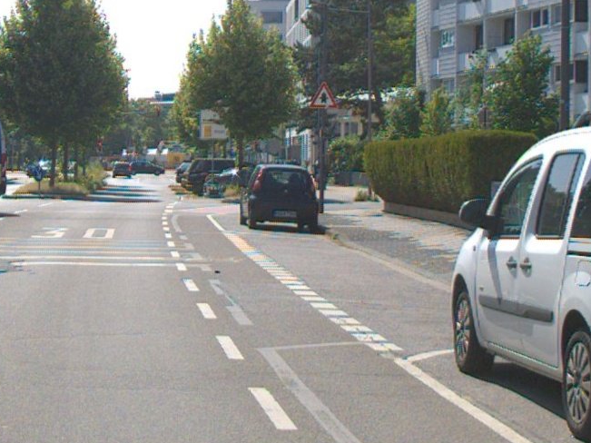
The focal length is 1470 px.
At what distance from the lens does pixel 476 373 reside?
36.8 feet

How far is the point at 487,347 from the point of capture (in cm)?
1116

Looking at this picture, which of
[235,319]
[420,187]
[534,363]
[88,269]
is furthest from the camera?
[420,187]

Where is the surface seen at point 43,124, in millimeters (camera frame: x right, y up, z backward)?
(-10506, 3853, -60492)

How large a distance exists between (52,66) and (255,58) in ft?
27.5

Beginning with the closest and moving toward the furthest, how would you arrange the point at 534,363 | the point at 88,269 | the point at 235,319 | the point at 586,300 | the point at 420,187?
the point at 586,300 < the point at 534,363 < the point at 235,319 < the point at 88,269 < the point at 420,187

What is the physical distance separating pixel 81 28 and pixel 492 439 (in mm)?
54468

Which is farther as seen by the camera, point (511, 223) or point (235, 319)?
point (235, 319)

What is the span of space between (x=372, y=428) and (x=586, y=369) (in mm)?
1282

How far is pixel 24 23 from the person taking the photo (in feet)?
198

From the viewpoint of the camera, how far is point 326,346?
41.1 ft

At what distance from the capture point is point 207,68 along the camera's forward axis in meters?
60.9

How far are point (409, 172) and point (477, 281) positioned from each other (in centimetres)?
2641

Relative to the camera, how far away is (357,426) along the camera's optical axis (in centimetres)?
888

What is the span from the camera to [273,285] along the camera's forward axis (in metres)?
18.2

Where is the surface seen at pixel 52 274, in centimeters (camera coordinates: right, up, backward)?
(-316, -66, -1892)

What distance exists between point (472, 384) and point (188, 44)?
5162 cm

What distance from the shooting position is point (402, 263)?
2342 cm

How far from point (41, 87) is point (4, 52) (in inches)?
102

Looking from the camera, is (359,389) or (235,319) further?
(235,319)

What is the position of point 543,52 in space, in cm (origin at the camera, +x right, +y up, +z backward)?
(1012, 669, -6244)

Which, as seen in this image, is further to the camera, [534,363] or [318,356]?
[318,356]

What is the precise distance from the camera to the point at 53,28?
6029 centimetres
